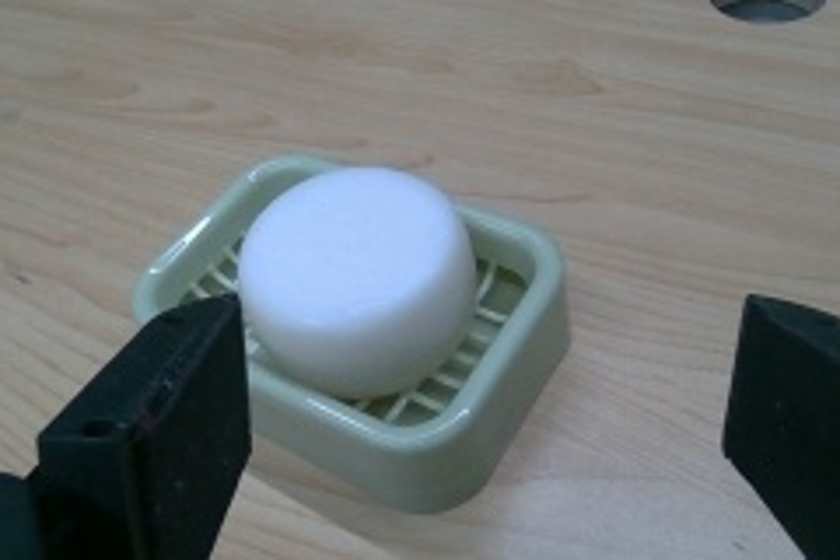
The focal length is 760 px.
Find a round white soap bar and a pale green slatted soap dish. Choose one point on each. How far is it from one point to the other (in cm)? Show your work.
Round white soap bar: pixel (358, 281), depth ≈ 19.7 cm
Pale green slatted soap dish: pixel (414, 446), depth ≈ 18.8 cm
Gap in the image plane ≈ 4.4 cm
Depth gap = 19.7 − 18.8 = 0.9 cm
Straight-line distance = √(gap in the image plane² + depth gap²) = √(4.4² + 0.9²) = 4.5 cm
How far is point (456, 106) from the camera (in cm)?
32.3
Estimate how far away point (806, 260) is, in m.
0.244
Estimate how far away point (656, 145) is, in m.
0.289
